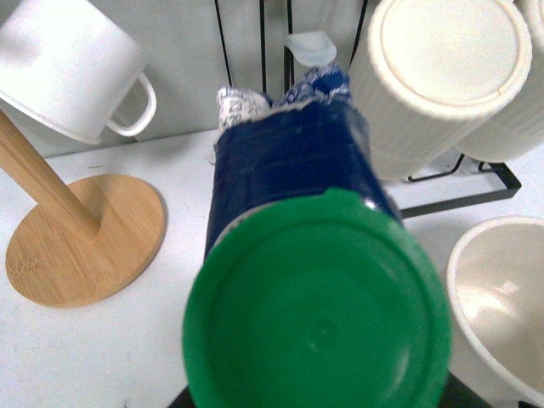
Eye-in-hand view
**If the green cap at (318, 305) is ranked as more distant from the camera than the cup, is that ranking wrong or correct?**
wrong

**On a centred gripper, which side is a bumper pad against the cup least needed, left or right?**
right

**Swinging the camera left or right: which one points it more at the cup?**
left

